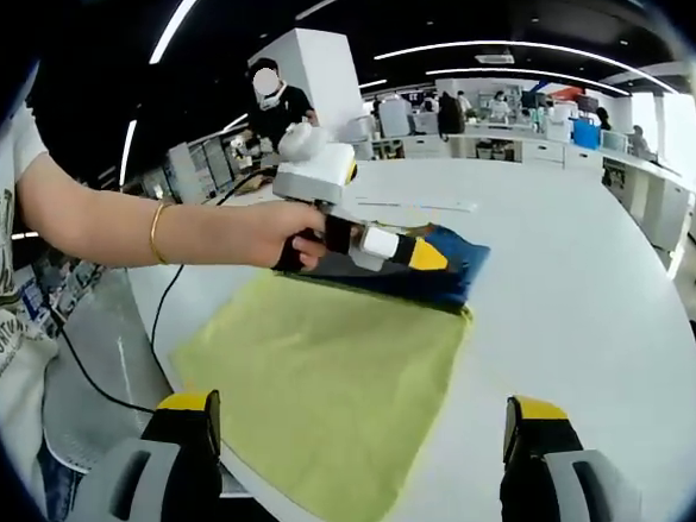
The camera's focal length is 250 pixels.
distance camera to point [324, 151] (cm) = 20.8
point [383, 435] distance to camera (cm) = 16.2
point [326, 283] camera distance (cm) = 36.6
depth at point [327, 412] (cm) = 19.2
depth to point [540, 415] (cm) = 6.1
dist point [540, 415] to point [306, 272] (cm) = 36.4
